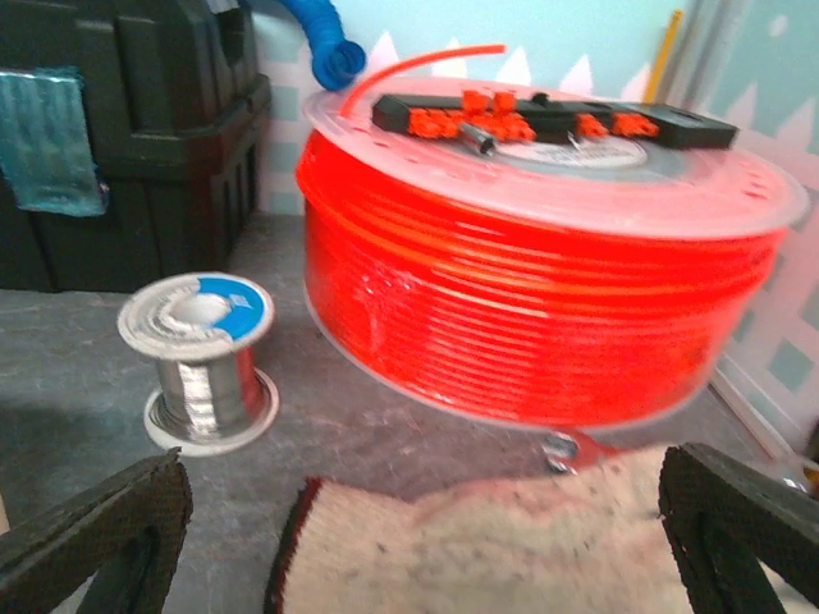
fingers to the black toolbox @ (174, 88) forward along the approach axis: 0.204 m
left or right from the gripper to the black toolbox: left
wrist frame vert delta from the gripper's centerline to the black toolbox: up by 0.058 m
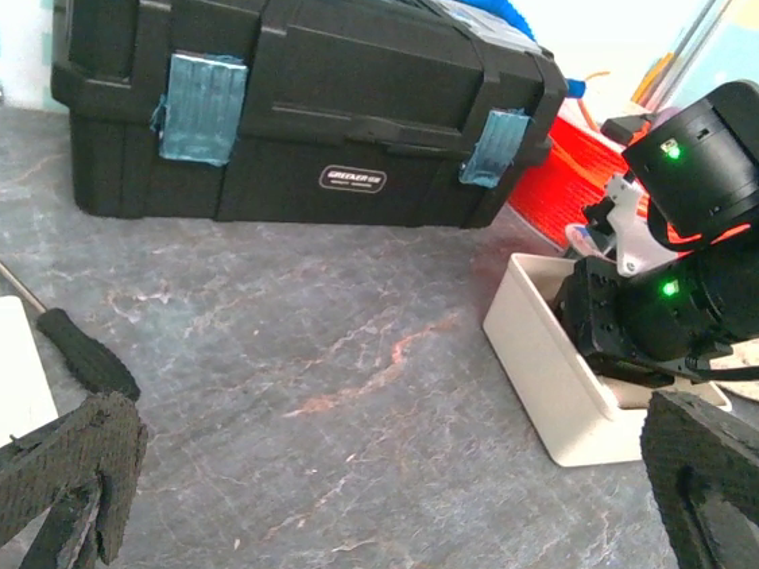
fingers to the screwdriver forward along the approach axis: 0.161 m
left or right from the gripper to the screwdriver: left
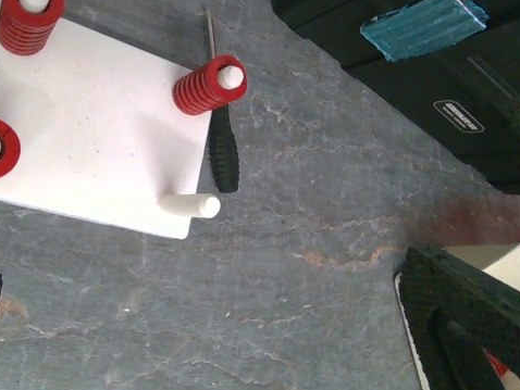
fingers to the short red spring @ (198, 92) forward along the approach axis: 0.194 m
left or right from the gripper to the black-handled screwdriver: right
